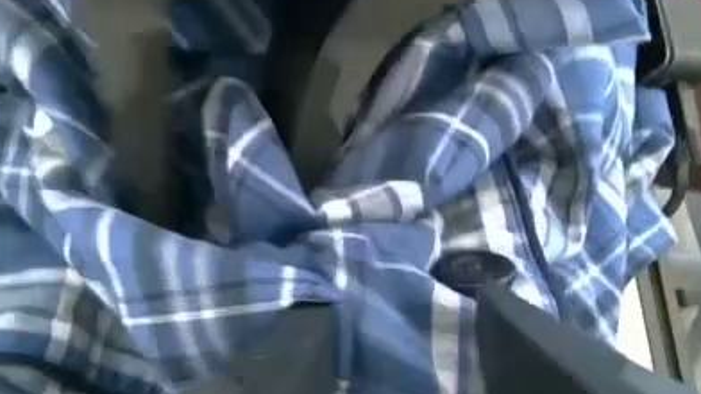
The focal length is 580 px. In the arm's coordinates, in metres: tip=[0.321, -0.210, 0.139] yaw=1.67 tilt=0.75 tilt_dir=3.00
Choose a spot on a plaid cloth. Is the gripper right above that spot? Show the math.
Plaid cloth: at (310, 230)
Where the gripper would land: (401, 318)
Error right in the picture ≈ -0.018 m
Error up in the picture ≈ 0.016 m
Picture right, in the arm's axes = (cos(yaw), sin(yaw)) = (cos(1.67), sin(1.67)) = (-0.099, 0.995)
Picture up, in the arm's axes = (-sin(yaw), cos(yaw)) = (-0.995, -0.099)
Move = error right · picture right + error up · picture up = -0.018 · (-0.099, 0.995) + 0.016 · (-0.995, -0.099) = (-0.014, -0.019) m
Target = tip + move = (0.321, -0.210) + (-0.014, -0.019) = (0.307, -0.229) m
Length of the move = √((-0.014)² + (-0.019)²) = 0.024 m
Lined up (within 0.02 m)? 0.024 ≥ 0.02, so no
